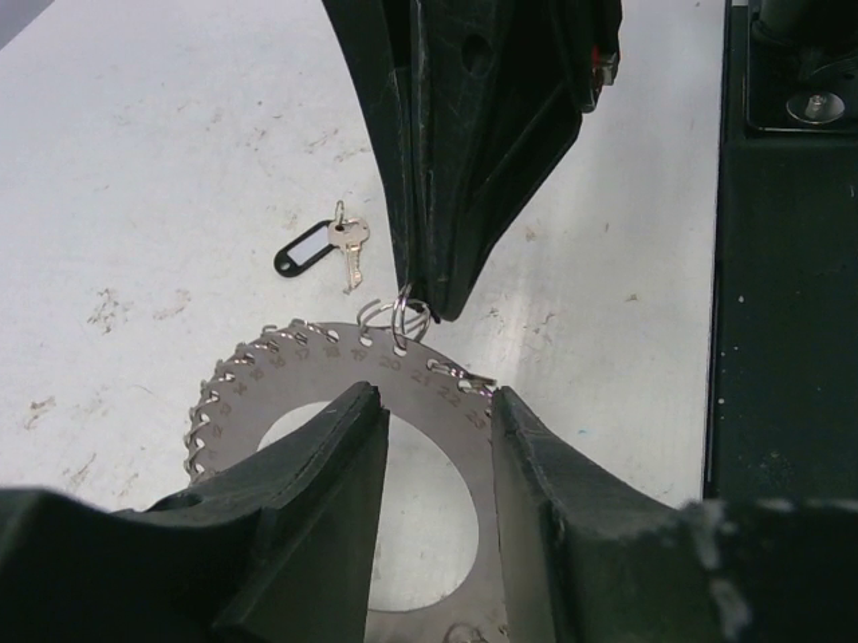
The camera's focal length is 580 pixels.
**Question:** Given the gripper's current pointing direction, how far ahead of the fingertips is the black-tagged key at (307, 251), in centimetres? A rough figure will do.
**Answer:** approx. 18 centimetres

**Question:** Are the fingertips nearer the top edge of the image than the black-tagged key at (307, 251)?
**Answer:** no

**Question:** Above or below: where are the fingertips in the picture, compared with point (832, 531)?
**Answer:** above

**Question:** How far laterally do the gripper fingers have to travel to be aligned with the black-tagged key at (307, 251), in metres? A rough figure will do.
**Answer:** 0.09 metres left

